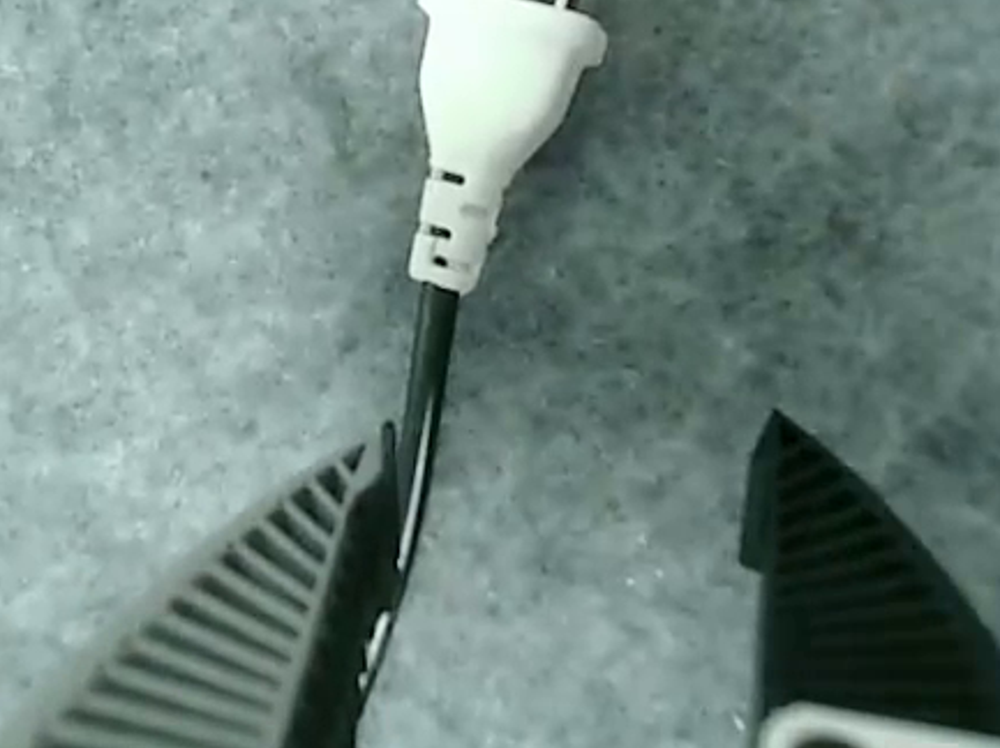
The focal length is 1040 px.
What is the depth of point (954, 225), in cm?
13.3
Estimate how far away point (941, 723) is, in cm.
7.7
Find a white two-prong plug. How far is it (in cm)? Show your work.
Location: (506, 56)
Edges: (420, 85), (572, 90)
Size in pixels = √((572 - 420)² + (90 - 85)²) = 152 px
Physical size ≈ 2.0 cm
Distance = focal length · physical size / size in pixels = 1040 · 2.0 / 152 = 13.7 cm
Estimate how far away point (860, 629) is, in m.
0.088
